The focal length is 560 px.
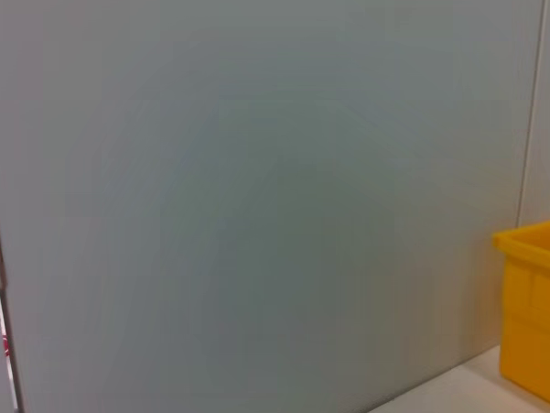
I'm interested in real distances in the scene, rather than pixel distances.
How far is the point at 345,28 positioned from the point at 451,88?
0.107 m

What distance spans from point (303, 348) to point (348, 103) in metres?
0.161

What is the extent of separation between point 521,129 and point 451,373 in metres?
0.206

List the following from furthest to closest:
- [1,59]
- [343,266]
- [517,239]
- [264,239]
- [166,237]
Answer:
[517,239] > [343,266] > [264,239] > [166,237] > [1,59]

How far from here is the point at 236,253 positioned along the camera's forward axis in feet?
1.052

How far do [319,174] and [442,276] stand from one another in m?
0.157

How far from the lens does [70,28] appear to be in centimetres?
24.3

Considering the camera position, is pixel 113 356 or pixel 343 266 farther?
pixel 343 266

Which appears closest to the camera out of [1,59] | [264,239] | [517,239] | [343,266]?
[1,59]

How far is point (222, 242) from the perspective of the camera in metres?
0.314

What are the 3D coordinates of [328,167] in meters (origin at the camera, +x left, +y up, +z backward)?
(-0.033, 0.024, -0.344)

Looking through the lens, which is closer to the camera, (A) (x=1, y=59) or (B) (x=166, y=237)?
(A) (x=1, y=59)

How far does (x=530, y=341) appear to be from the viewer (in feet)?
1.382

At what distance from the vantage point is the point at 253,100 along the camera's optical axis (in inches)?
11.91

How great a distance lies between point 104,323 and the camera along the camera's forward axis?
0.940ft

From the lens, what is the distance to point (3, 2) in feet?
0.744

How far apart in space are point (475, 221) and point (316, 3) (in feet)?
0.747

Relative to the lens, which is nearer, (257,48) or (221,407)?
(257,48)

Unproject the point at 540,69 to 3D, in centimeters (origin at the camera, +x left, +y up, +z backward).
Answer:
(-21.1, 10.9, -44.8)

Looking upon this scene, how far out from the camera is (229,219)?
31.2cm

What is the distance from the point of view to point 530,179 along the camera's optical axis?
0.477 m

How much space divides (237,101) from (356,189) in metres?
0.107

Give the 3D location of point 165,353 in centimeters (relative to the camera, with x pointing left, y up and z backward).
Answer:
(6.1, -8.2, -31.1)
